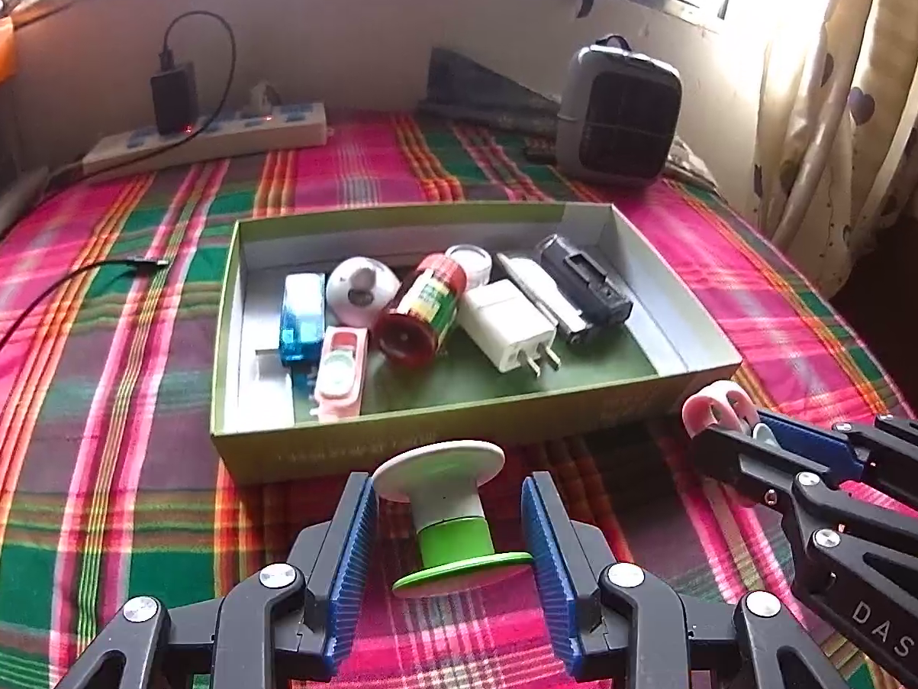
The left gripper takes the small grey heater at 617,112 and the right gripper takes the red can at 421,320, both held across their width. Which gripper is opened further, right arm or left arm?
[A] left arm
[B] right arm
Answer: [A] left arm
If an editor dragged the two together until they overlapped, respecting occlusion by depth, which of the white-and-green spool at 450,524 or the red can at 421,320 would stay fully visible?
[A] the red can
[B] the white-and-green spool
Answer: [B] the white-and-green spool
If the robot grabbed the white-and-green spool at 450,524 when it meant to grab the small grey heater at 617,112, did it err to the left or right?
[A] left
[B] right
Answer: [A] left
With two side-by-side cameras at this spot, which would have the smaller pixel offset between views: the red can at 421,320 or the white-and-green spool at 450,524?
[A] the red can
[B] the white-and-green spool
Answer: [A] the red can
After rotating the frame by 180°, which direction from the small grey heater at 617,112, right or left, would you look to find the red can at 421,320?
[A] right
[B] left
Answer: [A] right
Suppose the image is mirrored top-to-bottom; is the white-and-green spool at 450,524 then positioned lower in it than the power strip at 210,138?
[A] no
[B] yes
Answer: [A] no
